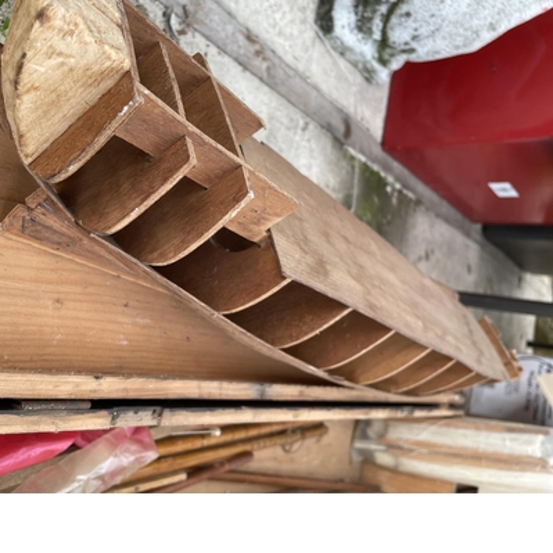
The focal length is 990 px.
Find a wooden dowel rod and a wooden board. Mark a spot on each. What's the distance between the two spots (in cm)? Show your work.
Wooden dowel rod: at (225, 452), depth ≈ 136.5 cm
Wooden board: at (367, 269), depth ≈ 114.4 cm
Offset across the image ≈ 30.7 cm
Depth offset = 136.5 - 114.4 = 22.1 cm
Distance = √(offset across the image² + depth offset²) = √(30.7² + 22.1²) = 37.8 cm
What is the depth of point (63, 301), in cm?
94.4
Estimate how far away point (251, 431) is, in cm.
139.5
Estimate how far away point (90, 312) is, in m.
0.965
